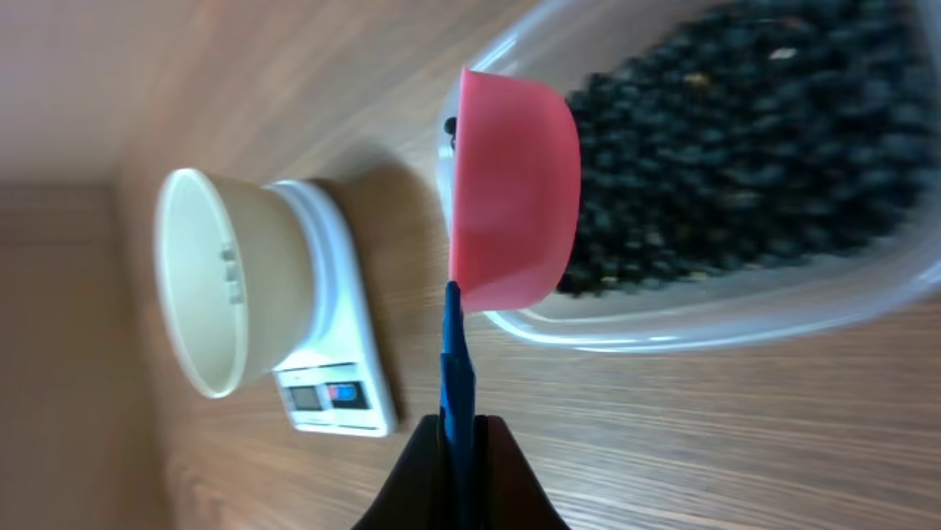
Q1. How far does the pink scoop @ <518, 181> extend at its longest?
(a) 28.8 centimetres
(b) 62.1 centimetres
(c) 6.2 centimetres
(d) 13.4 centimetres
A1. c

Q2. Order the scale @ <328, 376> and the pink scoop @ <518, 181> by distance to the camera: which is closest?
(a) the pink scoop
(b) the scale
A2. a

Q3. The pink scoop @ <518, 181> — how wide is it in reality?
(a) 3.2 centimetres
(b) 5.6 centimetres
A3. a

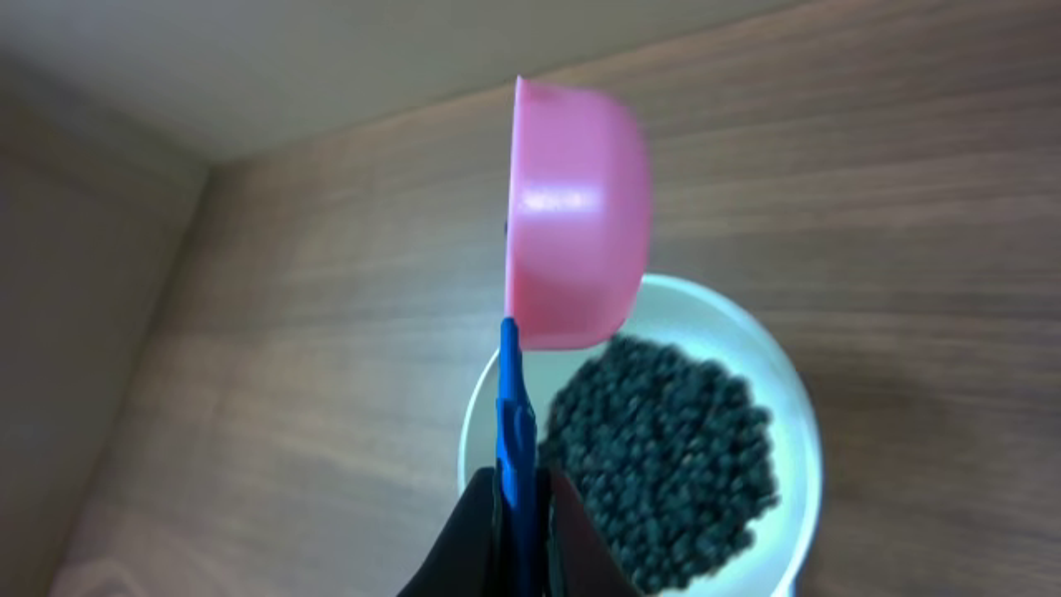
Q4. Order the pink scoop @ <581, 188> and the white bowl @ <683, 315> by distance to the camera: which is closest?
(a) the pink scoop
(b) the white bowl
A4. a

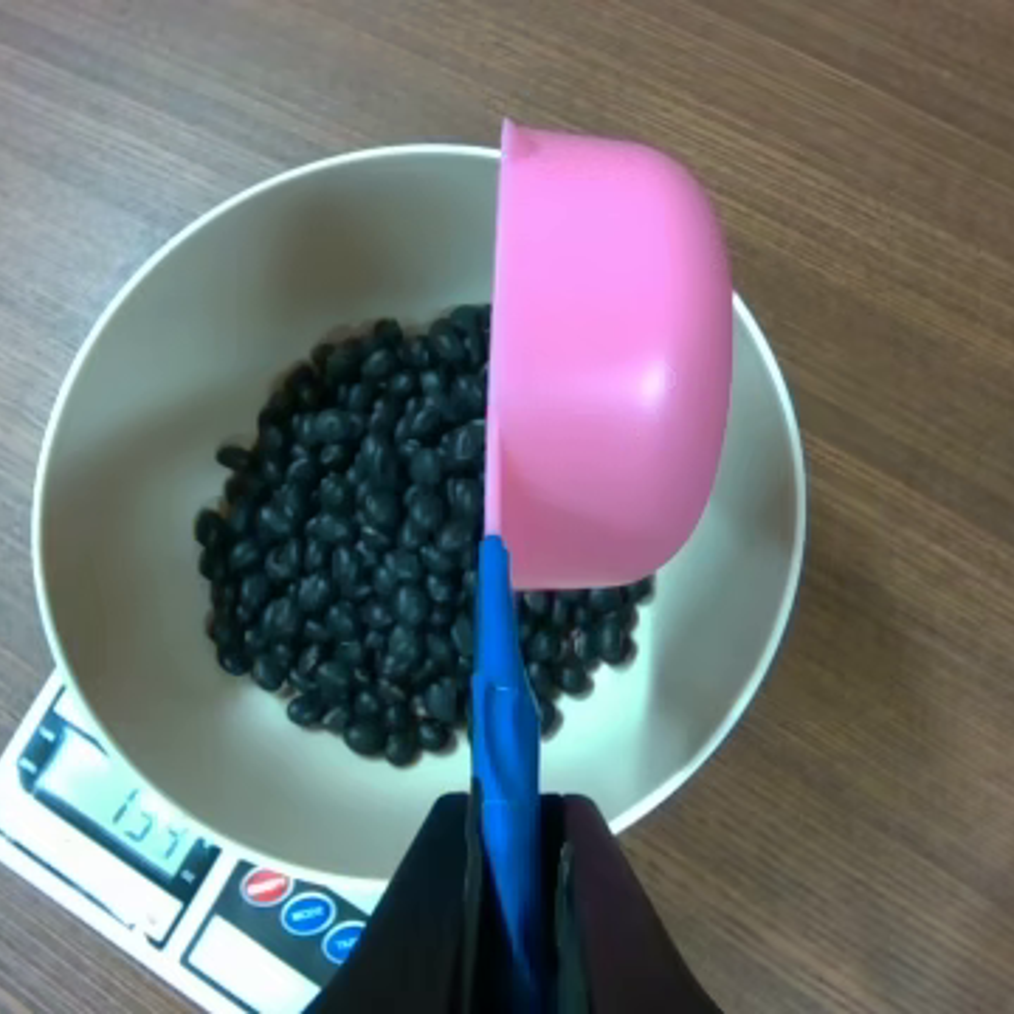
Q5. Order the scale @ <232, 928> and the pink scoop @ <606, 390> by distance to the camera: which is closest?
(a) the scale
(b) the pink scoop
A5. b

